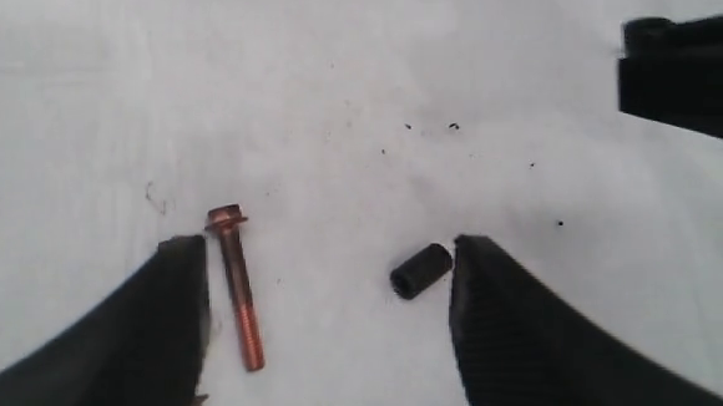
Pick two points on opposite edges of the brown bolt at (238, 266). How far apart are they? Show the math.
Real size: about 7.1 cm
Opposite edges: (222, 207), (264, 355)
Size in pixels = sqrt((264 - 222)^2 + (355 - 207)^2) = 154 px
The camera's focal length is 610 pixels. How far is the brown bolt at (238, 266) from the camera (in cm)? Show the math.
Distance from the camera = focal length * real size / size in pixels = 610 * 7.1 / 154 = 28.1 cm
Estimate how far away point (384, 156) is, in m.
0.373
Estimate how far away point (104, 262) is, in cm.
27.0
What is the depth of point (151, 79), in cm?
31.3
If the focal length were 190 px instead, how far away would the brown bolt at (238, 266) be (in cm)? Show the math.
Distance from the camera = focal length * real size / size in pixels = 190 * 7.1 / 154 = 8.8 cm
